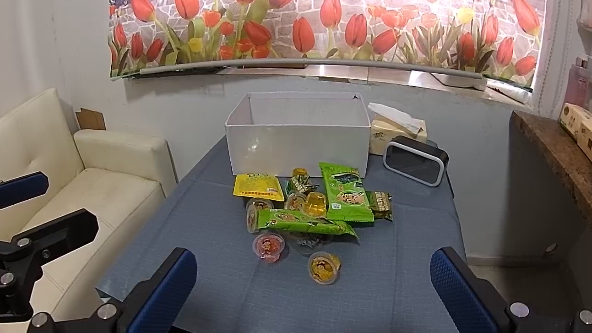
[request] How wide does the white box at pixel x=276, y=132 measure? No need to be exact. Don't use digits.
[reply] two hundred eighty-one millimetres
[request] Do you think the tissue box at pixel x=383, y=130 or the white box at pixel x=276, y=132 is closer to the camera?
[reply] the white box
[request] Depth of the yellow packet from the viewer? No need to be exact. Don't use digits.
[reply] five hundred nineteen millimetres
